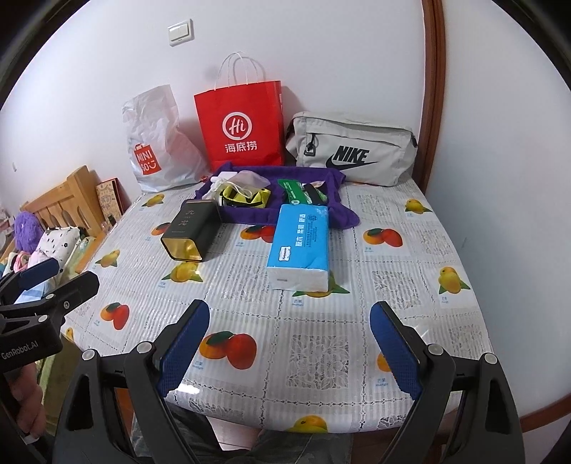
Is point (172,295) less than 580 millimetres away from where the picture was taken? Return a boolean.
true

Give me the range from the camera to point (263,183). (in mm) Just the number.
534

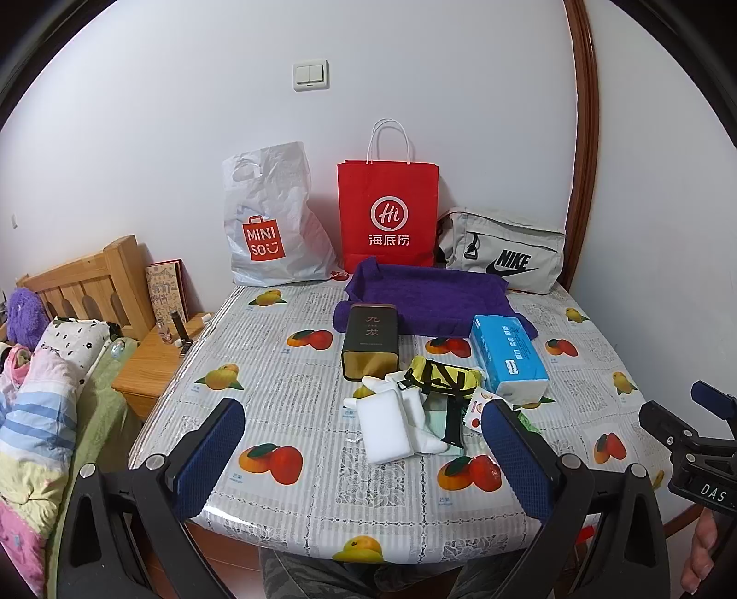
Is point (449,207) less than 300 millimetres away from where the picture was taken? Return a boolean.
false

Give me the range from the camera to point (320,178). (in mm) Just the number.
669

